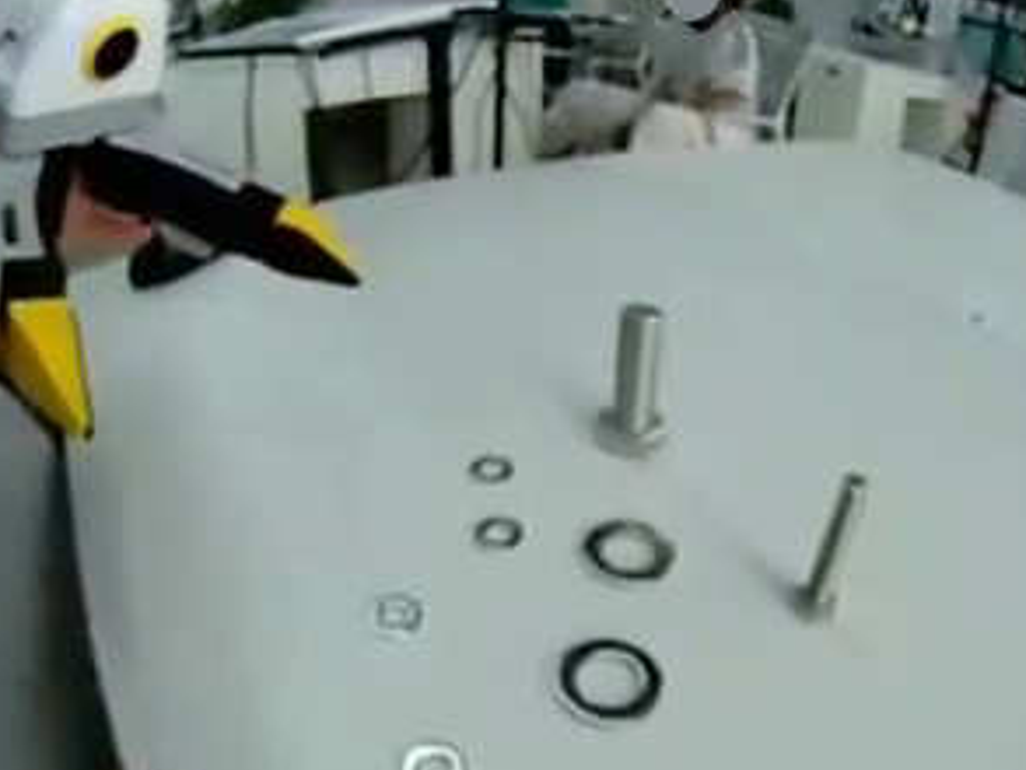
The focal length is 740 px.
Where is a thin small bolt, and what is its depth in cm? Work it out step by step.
Position in the image: (632, 425)
Endpoints: (632, 306), (632, 456)
Apparent span = 456 - 306 = 150 px
Real span ~ 6.8 cm
Depth = focal length * real span / apparent span = 740 * 6.8 / 150 = 33.5 cm
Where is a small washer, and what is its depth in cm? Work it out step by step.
Position in the image: (632, 551)
Endpoints: (583, 551), (674, 551)
Apparent span = 674 - 583 = 91 px
Real span ~ 3.5 cm
Depth = focal length * real span / apparent span = 740 * 3.5 / 91 = 28.5 cm
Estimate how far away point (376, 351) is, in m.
0.408
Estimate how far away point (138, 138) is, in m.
0.254
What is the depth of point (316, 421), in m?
0.349
